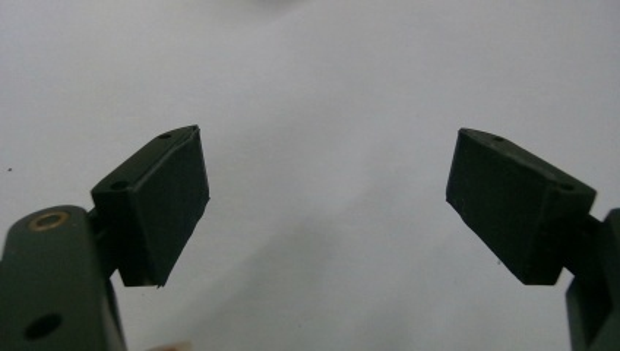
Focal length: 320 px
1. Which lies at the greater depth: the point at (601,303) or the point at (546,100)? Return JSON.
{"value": "point at (546,100)"}
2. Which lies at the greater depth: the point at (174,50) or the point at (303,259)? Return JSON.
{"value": "point at (174,50)"}
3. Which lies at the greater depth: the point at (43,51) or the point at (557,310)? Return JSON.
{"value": "point at (43,51)"}
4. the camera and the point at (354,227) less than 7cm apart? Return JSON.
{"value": false}
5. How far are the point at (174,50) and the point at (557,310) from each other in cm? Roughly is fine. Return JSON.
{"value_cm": 25}
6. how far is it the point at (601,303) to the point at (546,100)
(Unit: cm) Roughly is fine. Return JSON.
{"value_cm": 16}
